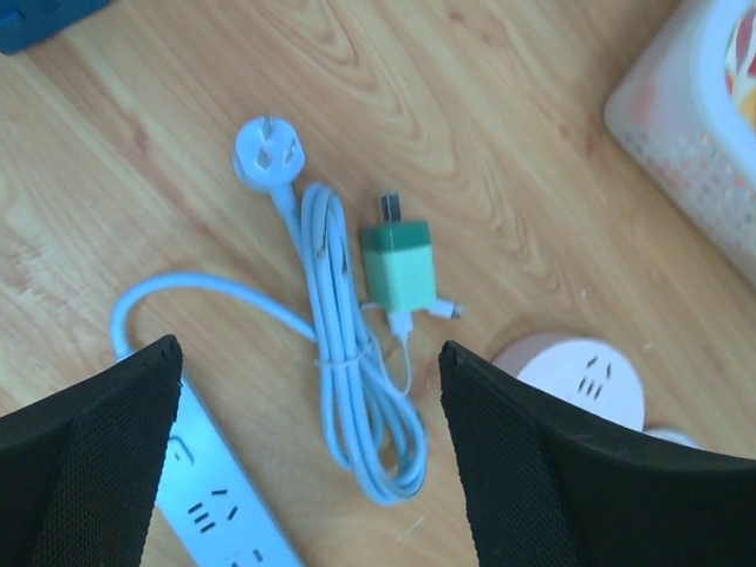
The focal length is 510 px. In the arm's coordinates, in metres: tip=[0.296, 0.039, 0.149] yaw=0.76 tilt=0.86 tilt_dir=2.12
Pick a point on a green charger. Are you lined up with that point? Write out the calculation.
Green charger: pixel (395, 242)
Where the gripper would land if it went straight down: (252, 312)
Offset right in the image: about 0.064 m
Offset up in the image: about 0.038 m
Image right, in the arm's axes = (cos(yaw), sin(yaw)) = (cos(0.76), sin(0.76)) = (0.725, 0.689)
Image up, in the arm's axes = (-sin(yaw), cos(yaw)) = (-0.689, 0.725)
Move = offset right * image right + offset up * image up = 0.064 * (0.725, 0.689) + 0.038 * (-0.689, 0.725) = (0.020, 0.072) m
New position = tip + move = (0.296, 0.039) + (0.020, 0.072) = (0.316, 0.111) m
Length of the move = sqrt(0.020^2 + 0.072^2) = 0.075 m
Lined up (within 0.02 m)? 0.075 >= 0.02, so no
